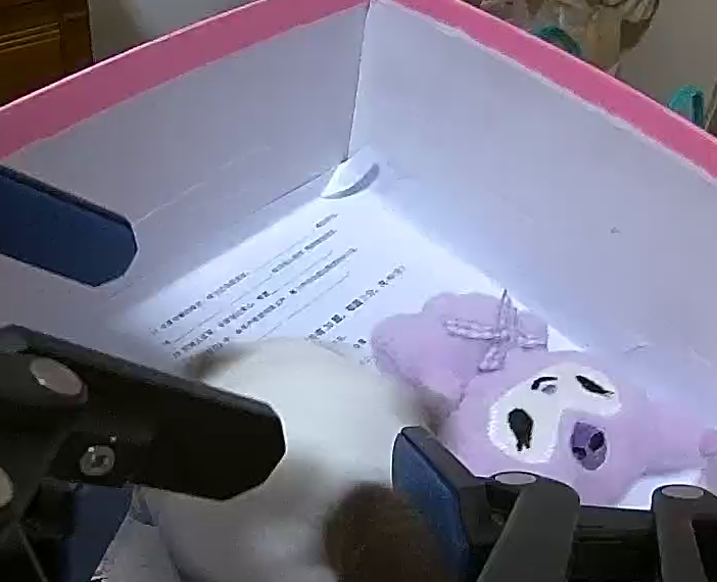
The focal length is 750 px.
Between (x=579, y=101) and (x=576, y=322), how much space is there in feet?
0.287

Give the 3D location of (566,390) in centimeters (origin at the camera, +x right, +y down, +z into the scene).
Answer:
(6.6, 3.1, 23.3)

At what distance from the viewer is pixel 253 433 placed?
115 millimetres

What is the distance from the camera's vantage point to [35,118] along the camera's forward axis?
19.4 cm

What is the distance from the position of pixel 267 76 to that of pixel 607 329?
155 mm

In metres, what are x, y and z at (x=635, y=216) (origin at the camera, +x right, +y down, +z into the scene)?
(0.095, -0.024, 0.247)

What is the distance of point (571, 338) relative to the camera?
0.289 metres

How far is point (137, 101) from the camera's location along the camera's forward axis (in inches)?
8.71

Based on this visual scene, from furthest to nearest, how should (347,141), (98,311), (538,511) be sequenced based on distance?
1. (347,141)
2. (98,311)
3. (538,511)

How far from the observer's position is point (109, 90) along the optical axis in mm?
210

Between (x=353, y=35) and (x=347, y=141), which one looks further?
(x=347, y=141)

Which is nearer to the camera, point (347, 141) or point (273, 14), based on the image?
point (273, 14)

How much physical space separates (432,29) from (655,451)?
0.167 meters

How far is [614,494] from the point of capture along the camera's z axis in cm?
22.5

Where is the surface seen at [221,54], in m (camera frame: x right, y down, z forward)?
(-0.044, -0.077, 0.237)

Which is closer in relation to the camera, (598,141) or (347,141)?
(598,141)

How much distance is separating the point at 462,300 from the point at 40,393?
205mm

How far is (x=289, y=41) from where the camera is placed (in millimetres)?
259

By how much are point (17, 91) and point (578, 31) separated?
2.446 feet

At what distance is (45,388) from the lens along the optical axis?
0.078 metres

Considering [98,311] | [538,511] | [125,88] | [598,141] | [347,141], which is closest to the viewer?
[538,511]

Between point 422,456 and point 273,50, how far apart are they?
0.574ft

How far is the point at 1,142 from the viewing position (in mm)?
190
